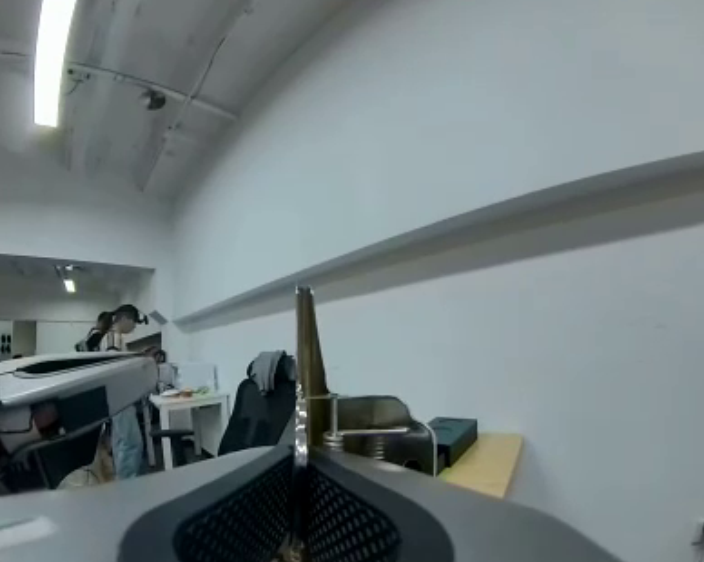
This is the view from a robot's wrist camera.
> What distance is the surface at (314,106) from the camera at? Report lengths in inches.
59.3 inches.
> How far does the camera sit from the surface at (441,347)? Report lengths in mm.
1044 millimetres.
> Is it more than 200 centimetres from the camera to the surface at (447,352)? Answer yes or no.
No.
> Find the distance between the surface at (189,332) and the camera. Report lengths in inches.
106.5 inches.
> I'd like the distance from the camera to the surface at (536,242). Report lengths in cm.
90.9 centimetres.
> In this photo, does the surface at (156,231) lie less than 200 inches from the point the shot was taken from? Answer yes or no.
Yes.
